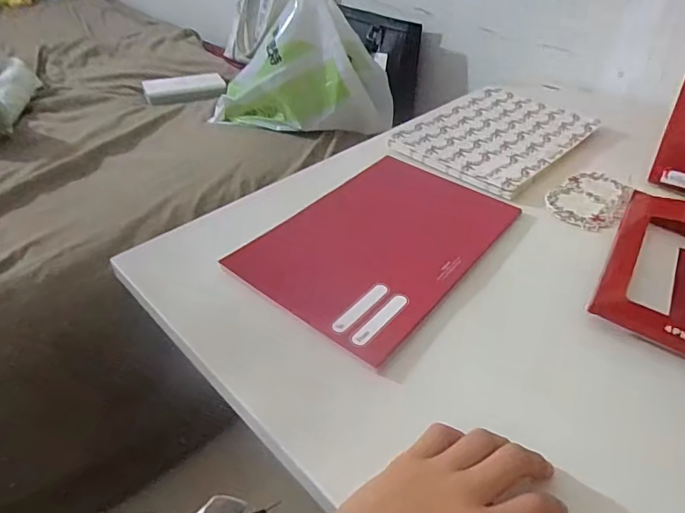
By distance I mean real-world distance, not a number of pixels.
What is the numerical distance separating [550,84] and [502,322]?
0.571 m

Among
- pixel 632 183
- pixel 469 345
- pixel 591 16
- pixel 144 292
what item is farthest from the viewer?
pixel 591 16

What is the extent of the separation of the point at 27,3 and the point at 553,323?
1.769 meters

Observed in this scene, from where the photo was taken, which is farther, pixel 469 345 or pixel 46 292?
pixel 46 292

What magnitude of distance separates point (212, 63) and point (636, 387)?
1.093m

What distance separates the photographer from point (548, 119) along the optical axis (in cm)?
65.1

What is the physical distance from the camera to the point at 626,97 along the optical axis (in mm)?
720

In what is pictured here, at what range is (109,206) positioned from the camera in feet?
2.200

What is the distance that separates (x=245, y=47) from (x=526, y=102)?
753 mm

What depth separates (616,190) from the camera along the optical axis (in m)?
0.526

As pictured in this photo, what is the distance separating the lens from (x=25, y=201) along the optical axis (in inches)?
28.23

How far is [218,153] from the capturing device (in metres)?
0.797

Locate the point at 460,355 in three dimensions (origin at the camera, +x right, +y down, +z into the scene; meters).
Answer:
(0.088, 0.074, 0.346)

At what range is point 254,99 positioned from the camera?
85.8 centimetres

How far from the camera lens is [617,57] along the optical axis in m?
0.720

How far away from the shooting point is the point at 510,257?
43.0 cm

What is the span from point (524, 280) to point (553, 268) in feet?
0.118

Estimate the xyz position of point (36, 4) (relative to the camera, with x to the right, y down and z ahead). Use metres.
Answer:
(-0.945, -0.779, 1.450)

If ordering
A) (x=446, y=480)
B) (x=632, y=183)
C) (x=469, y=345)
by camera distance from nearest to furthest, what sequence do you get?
(x=446, y=480) → (x=469, y=345) → (x=632, y=183)

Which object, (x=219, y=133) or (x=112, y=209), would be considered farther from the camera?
(x=219, y=133)

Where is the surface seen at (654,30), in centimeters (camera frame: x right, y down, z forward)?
(46.0, -33.4, 67.8)

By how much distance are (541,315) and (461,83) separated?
68.3 cm

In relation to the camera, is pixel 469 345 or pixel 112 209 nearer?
pixel 469 345
